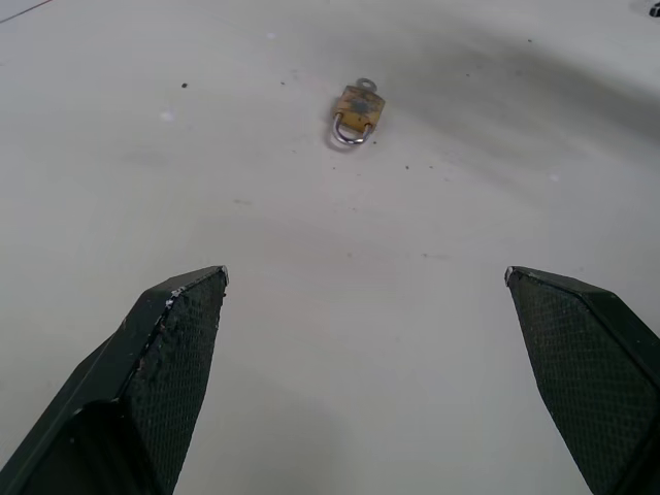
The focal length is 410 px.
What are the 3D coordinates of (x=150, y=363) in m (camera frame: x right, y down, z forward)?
(-0.028, 0.018, 0.063)

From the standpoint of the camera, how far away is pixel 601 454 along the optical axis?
67mm

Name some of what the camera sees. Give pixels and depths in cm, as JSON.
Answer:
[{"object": "padlock", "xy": [358, 112], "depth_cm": 20.8}]

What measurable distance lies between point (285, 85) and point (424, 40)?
114 millimetres

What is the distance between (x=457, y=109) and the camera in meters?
0.241

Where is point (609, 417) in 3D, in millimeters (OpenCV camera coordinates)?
(45, 27, 65)

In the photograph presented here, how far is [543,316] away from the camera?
3.36 inches

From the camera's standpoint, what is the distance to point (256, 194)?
18.1 centimetres

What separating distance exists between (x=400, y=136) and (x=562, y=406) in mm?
168

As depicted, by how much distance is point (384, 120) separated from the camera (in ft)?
0.733

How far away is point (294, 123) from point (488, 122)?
0.388 feet

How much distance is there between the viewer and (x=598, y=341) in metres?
0.068

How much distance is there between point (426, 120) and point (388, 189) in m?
0.061

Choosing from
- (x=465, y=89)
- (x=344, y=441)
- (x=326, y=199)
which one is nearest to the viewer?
(x=344, y=441)

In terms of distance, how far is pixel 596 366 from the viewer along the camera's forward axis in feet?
0.225

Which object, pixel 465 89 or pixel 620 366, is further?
pixel 465 89

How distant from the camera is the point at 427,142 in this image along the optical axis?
221 millimetres

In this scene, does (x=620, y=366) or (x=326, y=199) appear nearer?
(x=620, y=366)
